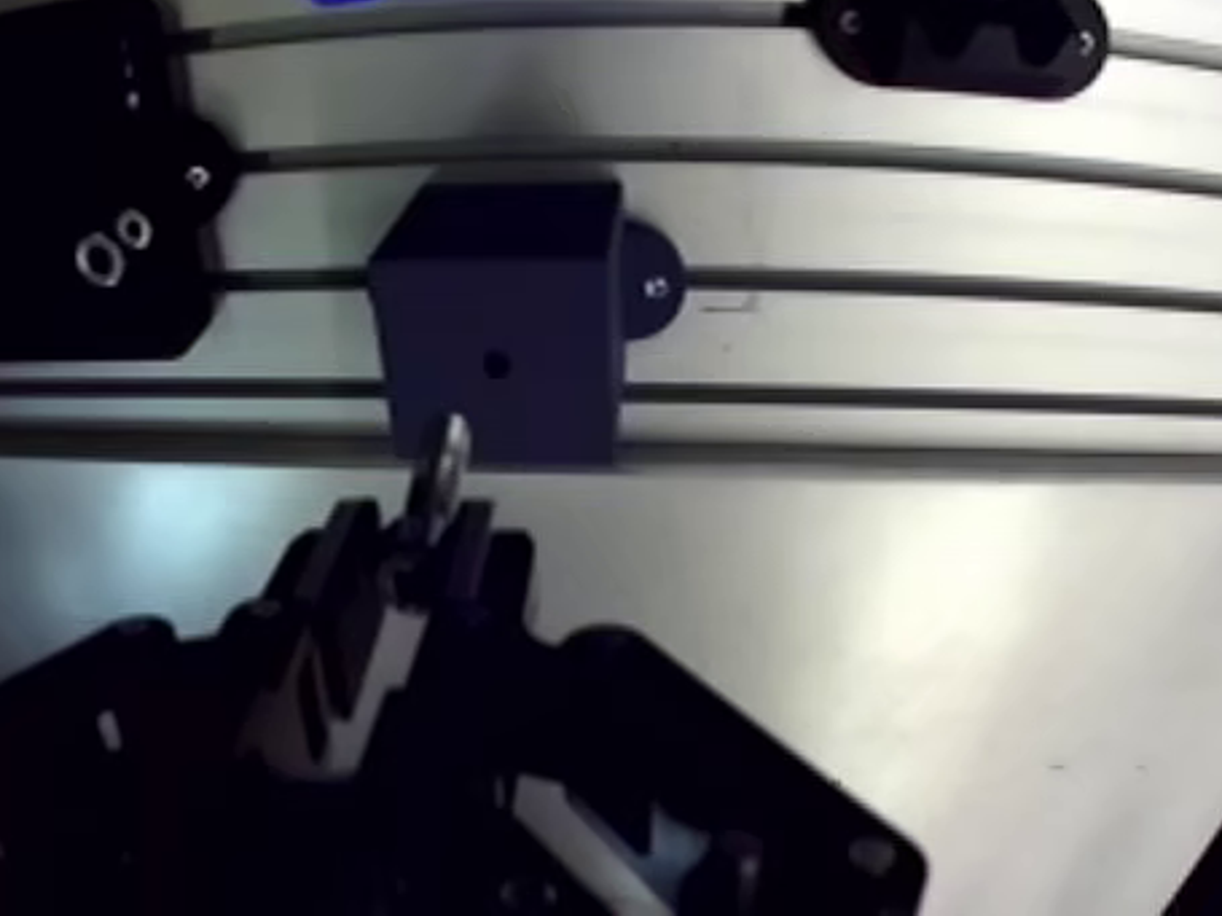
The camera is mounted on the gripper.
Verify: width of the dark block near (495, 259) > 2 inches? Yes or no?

Yes.

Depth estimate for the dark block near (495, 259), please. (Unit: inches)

12.1 inches from the camera.

